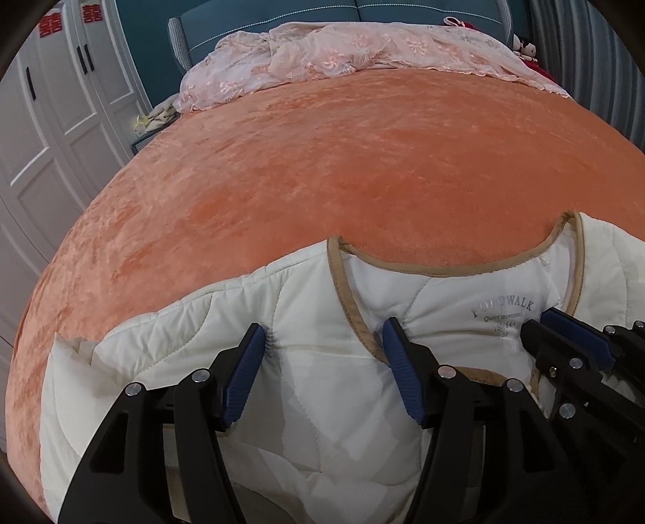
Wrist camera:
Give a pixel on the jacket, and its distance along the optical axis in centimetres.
314,383, 9.4 centimetres
